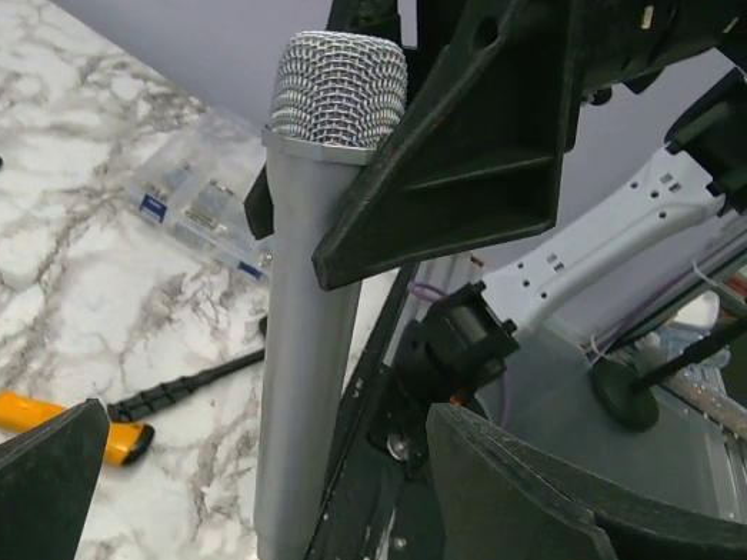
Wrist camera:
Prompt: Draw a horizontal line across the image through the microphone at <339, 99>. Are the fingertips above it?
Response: no

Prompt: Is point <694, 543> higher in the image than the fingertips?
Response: no

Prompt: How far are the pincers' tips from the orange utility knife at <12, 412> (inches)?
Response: 13.3

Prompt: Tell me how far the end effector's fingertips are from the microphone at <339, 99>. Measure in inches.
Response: 3.7

